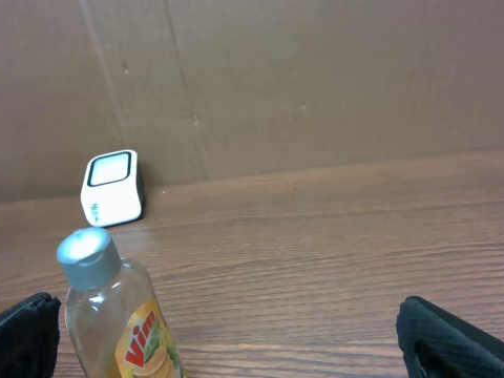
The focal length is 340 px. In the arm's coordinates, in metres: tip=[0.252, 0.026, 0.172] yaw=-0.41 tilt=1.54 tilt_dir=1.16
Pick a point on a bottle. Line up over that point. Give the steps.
Bottle: at (118, 316)
Where the gripper would land: below the picture
Offset right in the picture ≈ -0.083 m
Offset up in the picture ≈ 0.075 m
Picture right, in the arm's axes = (cos(yaw), sin(yaw)) = (cos(-0.41), sin(-0.41)) = (0.917, -0.399)
Picture up, in the arm's axes = (-sin(yaw), cos(yaw)) = (0.399, 0.917)
Move = offset right × picture right + offset up × picture up = -0.083 × (0.917, -0.399) + 0.075 × (0.399, 0.917) = (-0.046, 0.102) m
New position = tip + move = (0.252, 0.026) + (-0.046, 0.102) = (0.206, 0.128) m
Length of the move = √((-0.046)² + 0.102²) = 0.112 m
Lined up before moving (within 0.02 m)? 0.112 ≥ 0.02, so no
